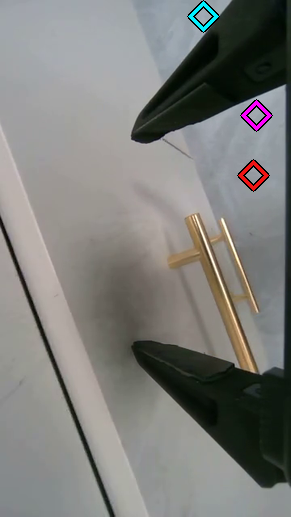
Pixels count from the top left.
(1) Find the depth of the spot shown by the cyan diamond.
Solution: Roughly 53.5 centimetres
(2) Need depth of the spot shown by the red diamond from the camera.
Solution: Roughly 57.6 centimetres
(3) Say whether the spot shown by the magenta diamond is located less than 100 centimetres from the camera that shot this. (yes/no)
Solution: Yes
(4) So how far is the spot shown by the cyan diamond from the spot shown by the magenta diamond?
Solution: Roughly 22.4 centimetres
